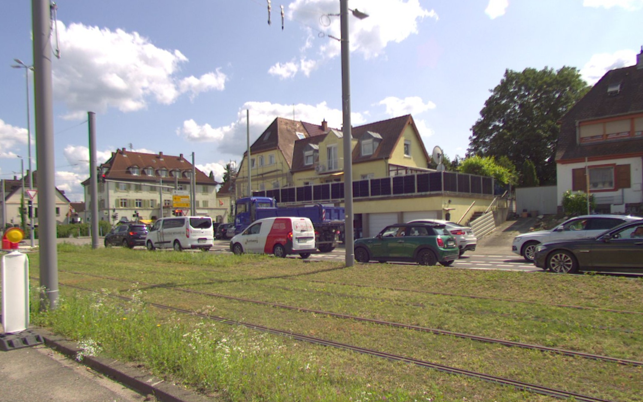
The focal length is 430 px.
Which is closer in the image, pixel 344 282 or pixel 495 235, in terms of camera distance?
pixel 344 282

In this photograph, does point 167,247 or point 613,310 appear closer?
point 613,310

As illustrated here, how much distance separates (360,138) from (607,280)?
99.6 feet

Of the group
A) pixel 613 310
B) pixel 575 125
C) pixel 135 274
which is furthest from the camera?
pixel 575 125

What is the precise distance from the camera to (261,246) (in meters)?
18.7

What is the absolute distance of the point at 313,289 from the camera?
1049cm

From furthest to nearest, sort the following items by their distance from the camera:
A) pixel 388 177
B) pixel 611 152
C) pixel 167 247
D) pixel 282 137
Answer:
pixel 282 137, pixel 388 177, pixel 611 152, pixel 167 247

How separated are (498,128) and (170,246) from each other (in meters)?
33.2

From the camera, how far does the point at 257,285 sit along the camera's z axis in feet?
37.9

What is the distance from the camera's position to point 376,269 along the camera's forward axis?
1321 cm

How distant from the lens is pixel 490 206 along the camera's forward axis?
100ft

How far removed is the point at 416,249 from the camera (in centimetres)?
1370

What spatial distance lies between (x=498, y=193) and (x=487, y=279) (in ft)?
83.9

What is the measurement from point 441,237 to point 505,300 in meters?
5.13

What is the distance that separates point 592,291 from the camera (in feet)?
28.8

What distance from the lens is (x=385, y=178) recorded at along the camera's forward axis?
113ft

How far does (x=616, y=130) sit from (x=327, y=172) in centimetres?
2109

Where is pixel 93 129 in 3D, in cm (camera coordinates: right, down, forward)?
(-1454, -440, 2717)

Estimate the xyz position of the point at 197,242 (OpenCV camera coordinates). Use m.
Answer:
(-6.71, 2.17, 22.85)

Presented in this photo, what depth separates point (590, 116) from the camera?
2794cm

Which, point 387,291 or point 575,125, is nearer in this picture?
point 387,291

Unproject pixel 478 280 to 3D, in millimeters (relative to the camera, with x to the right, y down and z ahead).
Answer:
(3835, 1902, 10488)

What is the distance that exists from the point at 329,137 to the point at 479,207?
48.2 ft
